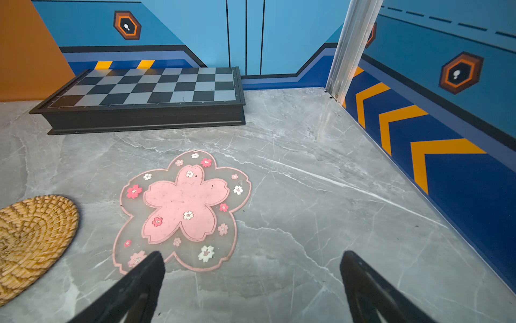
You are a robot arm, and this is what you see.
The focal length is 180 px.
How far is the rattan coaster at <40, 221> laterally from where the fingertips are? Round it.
left: 9 inches
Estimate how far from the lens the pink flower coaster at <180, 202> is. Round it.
8 inches
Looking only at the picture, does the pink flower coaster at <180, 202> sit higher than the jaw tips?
yes
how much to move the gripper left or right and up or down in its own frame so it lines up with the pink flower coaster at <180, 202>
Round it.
left: 3 inches, then down: 2 inches
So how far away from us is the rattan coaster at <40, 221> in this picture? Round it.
7 inches
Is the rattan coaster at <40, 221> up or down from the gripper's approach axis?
down
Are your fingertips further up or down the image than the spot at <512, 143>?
down
